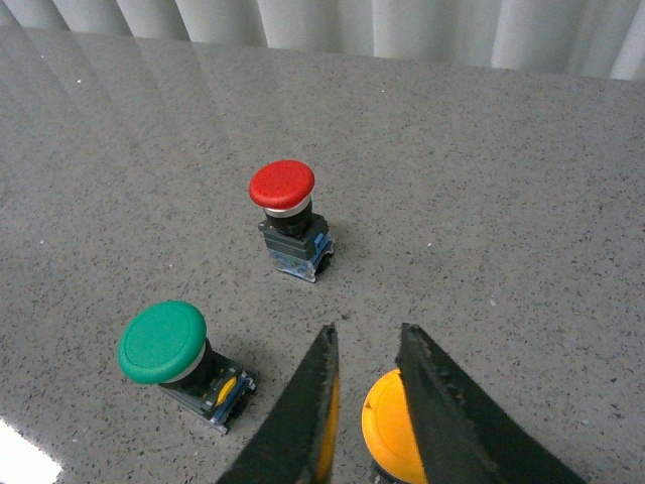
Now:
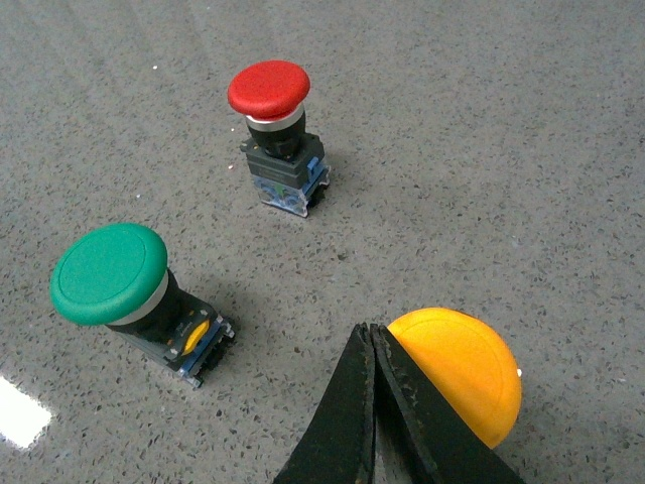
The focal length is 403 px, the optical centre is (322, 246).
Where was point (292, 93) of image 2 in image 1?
[300, 188]
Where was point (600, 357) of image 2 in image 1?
[566, 401]
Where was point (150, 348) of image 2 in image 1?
[189, 400]
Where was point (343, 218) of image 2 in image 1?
[345, 282]
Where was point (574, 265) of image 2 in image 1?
[544, 320]
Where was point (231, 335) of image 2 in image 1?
[252, 387]
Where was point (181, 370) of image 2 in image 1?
[213, 419]
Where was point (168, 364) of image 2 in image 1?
[203, 414]
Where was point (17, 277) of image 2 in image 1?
[70, 339]
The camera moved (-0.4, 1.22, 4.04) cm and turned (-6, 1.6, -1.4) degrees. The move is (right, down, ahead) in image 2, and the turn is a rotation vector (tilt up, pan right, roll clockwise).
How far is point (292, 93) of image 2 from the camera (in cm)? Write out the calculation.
Same point in image 1: (300, 188)
Lens distortion: small
Corrected for the turn = (300, 188) rotated by (6, -1.6, 1.4) degrees = (290, 143)
Disparity in y = 143 − 93 = 50 px
Pixels from centre = 143 − 246 = -103 px
Depth = (focal length × move down − pixels from centre × move ahead) ÷ disparity = (403 × 1.22 − (-103) × 4.04) ÷ 50 = (491.66 − (-416.12)) ÷ 50 = 907.78 ÷ 50 = 18.2 cm
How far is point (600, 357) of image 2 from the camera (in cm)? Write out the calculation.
Same point in image 1: (566, 401)
Lens distortion: small
Corrected for the turn = (566, 401) rotated by (6, -1.6, 1.4) degrees = (540, 358)
Disparity in x = 540 − 600 = -60 px
Pixels from centre = 540 − 322 = 218 px
Depth = (focal length × move right − pixels from centre × move ahead) ÷ disparity = (403 × (-0.4) − 218 × 4.04) ÷ (-60) = (-161.2 − 880.72) ÷ (-60) = -1041.92 ÷ (-60) = 17.4 cm
